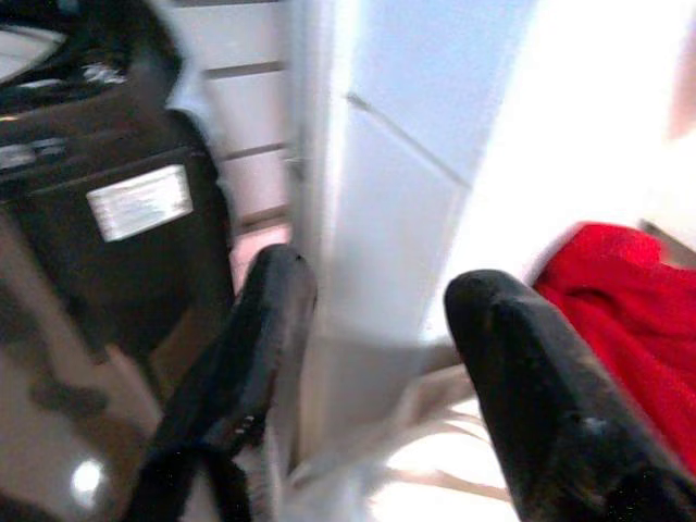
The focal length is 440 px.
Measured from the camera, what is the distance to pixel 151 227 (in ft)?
1.130

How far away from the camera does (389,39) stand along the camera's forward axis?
0.675 ft

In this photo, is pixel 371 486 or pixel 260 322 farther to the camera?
pixel 371 486

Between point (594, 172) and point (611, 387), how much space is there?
8.55 inches

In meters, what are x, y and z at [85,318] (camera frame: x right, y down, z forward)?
(-0.214, 0.051, 0.356)

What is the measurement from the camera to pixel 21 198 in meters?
0.275

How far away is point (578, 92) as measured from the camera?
184mm

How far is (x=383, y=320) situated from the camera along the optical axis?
0.956 feet

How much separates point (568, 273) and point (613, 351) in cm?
6.0

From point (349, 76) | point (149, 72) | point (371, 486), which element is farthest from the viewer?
point (149, 72)

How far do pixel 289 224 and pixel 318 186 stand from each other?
6.2 cm

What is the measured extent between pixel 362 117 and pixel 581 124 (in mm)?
109

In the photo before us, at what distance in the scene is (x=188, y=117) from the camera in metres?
0.344

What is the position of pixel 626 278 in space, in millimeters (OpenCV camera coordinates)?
(163, 13, 255)

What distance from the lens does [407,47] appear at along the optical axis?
19.7cm

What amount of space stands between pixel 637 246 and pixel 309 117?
216 mm

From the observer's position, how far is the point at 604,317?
0.243 metres

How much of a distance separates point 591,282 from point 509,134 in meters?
0.133

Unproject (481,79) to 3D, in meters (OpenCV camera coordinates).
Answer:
(0.051, -0.068, 0.168)

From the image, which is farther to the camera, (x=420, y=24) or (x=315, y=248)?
(x=315, y=248)

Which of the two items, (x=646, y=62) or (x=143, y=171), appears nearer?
(x=646, y=62)

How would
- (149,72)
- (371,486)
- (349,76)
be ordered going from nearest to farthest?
(371,486) → (349,76) → (149,72)

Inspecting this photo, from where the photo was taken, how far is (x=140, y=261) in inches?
14.00
